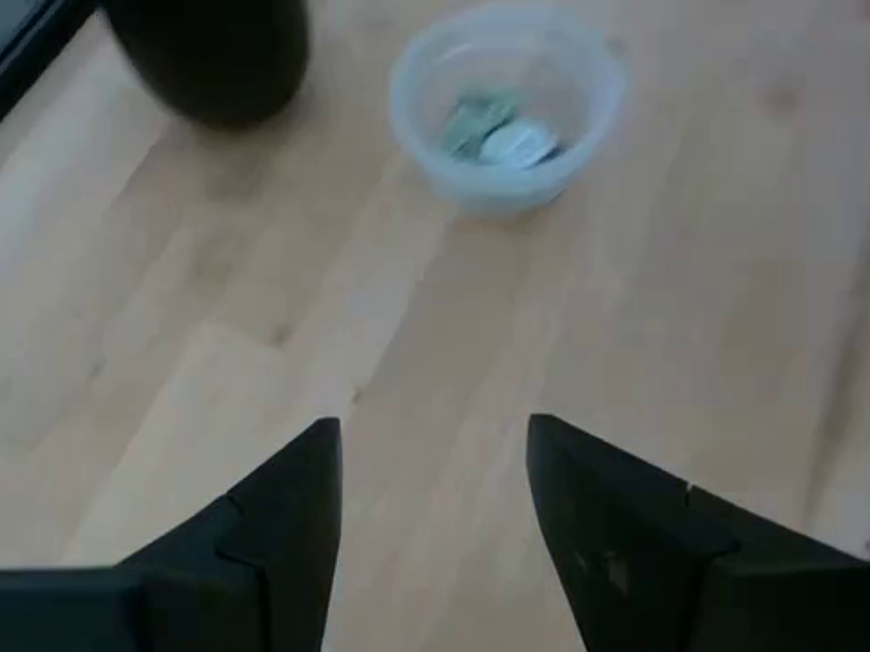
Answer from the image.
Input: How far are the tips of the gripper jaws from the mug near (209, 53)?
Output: roughly 9.8in
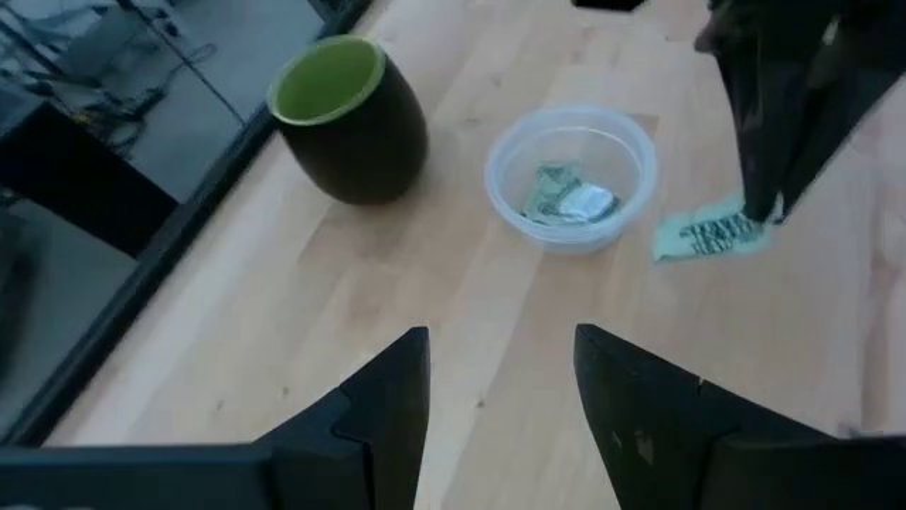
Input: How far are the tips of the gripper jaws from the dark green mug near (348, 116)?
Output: roughly 9.0in
